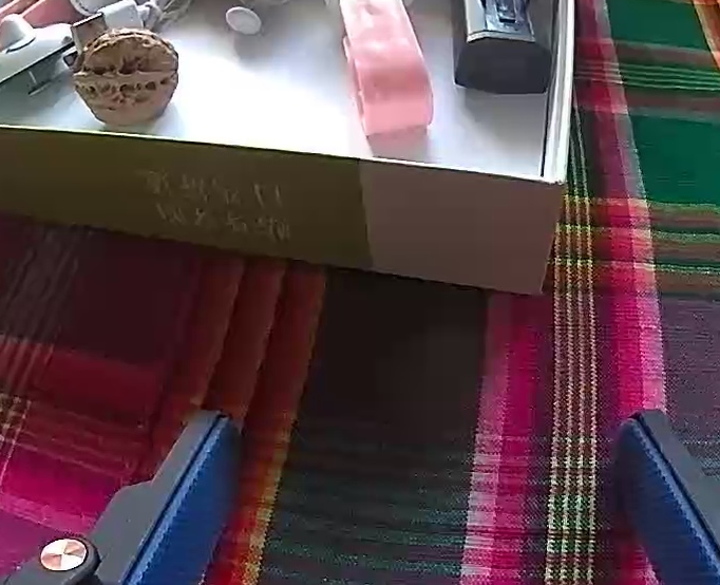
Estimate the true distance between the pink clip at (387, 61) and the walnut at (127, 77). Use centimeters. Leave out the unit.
7.5
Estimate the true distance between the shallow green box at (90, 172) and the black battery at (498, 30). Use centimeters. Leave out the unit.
11.2
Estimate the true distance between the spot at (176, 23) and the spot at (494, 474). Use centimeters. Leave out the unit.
18.9
